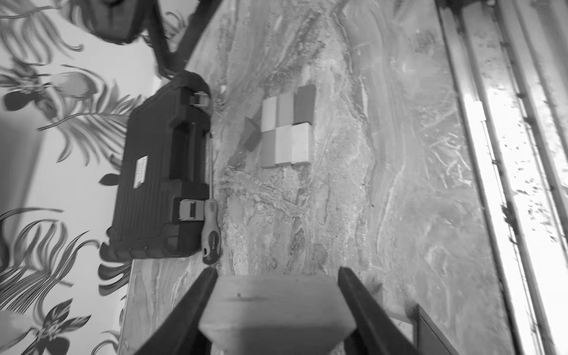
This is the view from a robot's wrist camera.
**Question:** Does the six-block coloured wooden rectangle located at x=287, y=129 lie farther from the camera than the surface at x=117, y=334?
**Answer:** No

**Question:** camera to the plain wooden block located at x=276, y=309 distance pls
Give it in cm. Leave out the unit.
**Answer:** 6.7

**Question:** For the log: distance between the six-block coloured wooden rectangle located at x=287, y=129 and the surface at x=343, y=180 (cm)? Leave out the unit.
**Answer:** 11.9

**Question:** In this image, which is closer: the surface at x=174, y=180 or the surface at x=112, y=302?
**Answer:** surface at x=174, y=180

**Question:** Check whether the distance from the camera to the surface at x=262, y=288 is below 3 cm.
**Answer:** No

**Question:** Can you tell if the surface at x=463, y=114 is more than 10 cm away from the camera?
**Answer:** Yes

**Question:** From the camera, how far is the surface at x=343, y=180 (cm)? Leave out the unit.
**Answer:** 27.4

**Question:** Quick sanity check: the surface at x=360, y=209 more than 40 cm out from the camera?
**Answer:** No

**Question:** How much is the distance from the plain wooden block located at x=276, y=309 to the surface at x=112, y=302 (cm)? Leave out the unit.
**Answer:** 72.2

